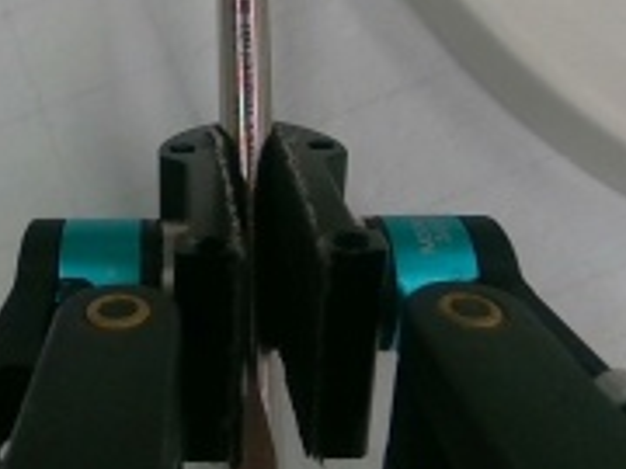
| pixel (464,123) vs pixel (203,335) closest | pixel (203,335) |
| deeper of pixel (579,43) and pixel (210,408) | pixel (579,43) |
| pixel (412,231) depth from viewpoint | 8.3 cm |
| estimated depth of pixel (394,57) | 12.8 cm |
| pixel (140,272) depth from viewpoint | 8.0 cm |
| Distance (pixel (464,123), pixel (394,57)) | 1.6 cm |
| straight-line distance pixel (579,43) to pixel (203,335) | 7.7 cm |
